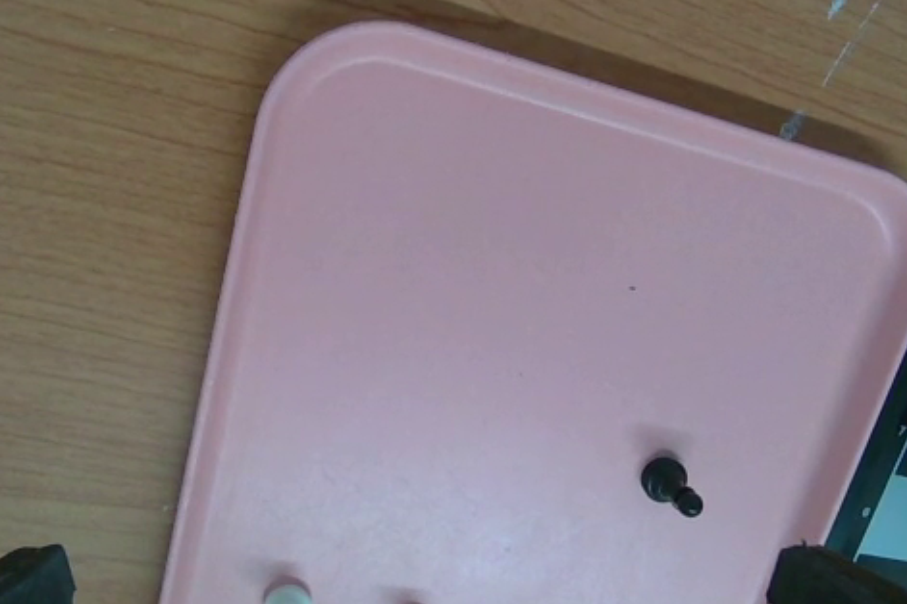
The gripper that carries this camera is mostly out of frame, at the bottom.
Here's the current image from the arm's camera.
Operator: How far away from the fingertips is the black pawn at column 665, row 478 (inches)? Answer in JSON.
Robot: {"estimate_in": 7.1}
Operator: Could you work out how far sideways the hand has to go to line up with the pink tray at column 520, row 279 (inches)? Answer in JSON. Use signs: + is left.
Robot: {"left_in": -1.2}
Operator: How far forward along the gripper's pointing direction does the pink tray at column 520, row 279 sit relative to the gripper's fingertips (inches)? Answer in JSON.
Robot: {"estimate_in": 5.8}
